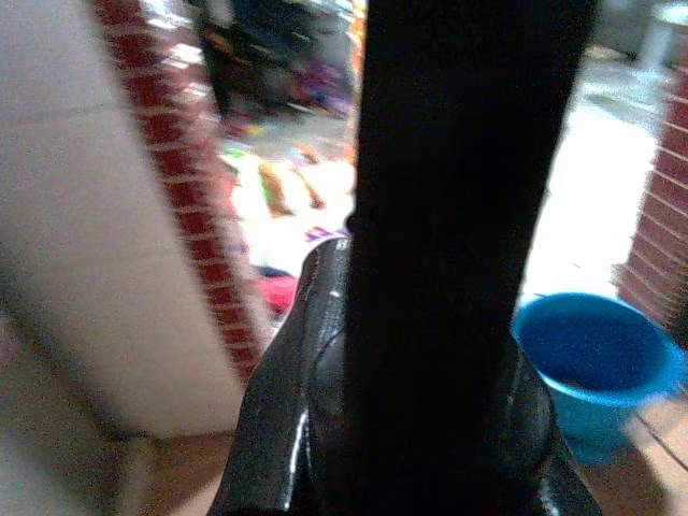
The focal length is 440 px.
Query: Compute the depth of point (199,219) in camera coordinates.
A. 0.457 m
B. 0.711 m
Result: B. 0.711 m
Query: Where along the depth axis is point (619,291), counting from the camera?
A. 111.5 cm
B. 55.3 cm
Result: A. 111.5 cm
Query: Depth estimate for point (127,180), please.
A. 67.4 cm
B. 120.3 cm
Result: A. 67.4 cm
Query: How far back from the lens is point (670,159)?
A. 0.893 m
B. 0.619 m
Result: A. 0.893 m
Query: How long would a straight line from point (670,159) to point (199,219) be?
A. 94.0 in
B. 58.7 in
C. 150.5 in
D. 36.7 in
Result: D. 36.7 in
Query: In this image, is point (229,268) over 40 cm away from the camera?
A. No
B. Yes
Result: B. Yes
